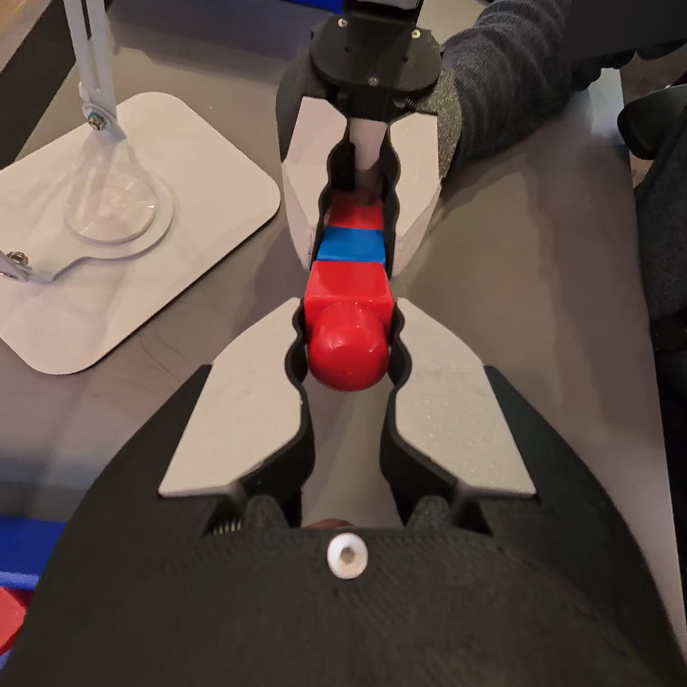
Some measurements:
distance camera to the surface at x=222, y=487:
64 millimetres
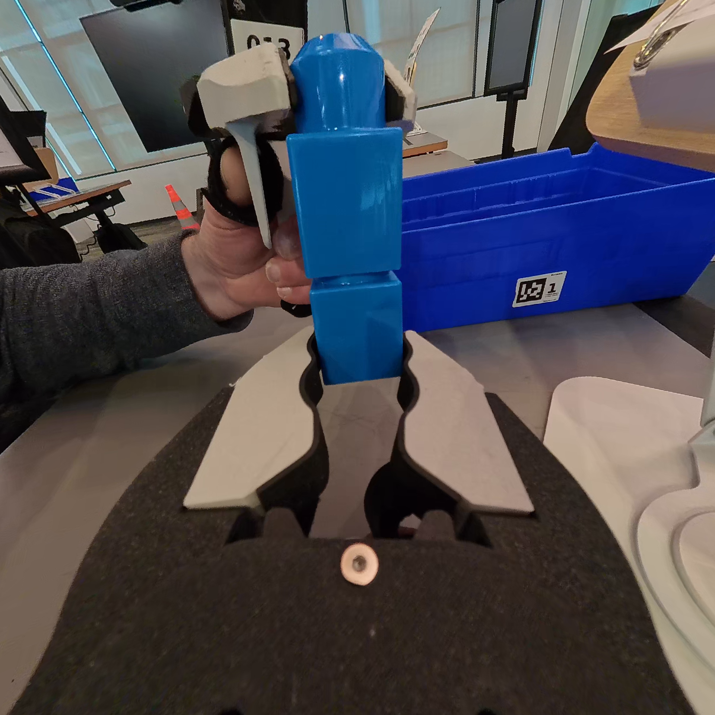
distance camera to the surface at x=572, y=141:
1004 millimetres
